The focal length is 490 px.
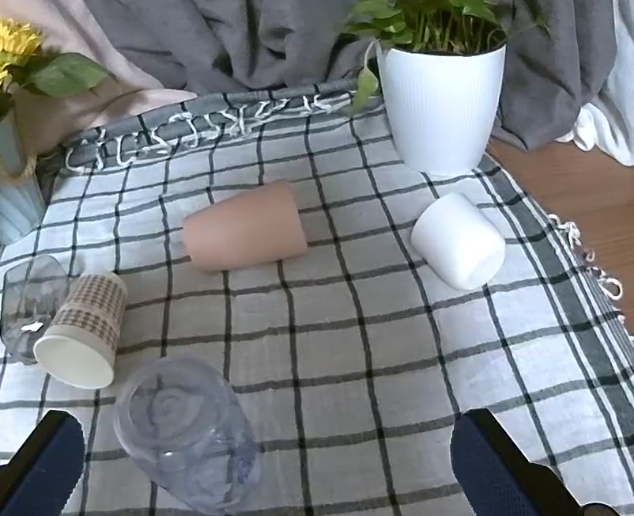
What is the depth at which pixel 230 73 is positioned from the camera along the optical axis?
62.2cm

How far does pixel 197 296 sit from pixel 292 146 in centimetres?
25.5

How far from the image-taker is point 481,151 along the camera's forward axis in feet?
1.756

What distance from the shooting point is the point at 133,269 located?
48.9 centimetres

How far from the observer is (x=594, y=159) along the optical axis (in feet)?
1.805

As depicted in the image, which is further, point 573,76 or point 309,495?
point 573,76

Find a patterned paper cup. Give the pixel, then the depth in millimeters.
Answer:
(86, 329), 359 millimeters

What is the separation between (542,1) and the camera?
0.441 meters

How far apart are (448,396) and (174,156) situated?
0.472m

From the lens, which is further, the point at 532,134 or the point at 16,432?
the point at 532,134

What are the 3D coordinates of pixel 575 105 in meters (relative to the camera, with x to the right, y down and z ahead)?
(0.314, -0.183, 0.509)

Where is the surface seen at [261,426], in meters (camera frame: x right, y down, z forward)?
(-0.041, 0.128, 0.354)

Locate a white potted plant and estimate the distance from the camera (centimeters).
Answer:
(446, 111), 47.3 centimeters

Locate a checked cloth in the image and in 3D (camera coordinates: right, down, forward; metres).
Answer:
(379,408), at (0.048, 0.113, 0.355)

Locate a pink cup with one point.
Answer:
(248, 234)

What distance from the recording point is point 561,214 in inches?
19.21

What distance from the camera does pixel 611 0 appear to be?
422 millimetres

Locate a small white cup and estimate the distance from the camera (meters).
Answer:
(459, 240), 0.392 meters

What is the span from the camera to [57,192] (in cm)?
61.6

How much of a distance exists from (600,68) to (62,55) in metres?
0.661

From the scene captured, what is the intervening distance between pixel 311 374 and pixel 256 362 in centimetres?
4.8

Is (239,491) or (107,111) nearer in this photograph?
(239,491)

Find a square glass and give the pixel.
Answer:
(31, 301)
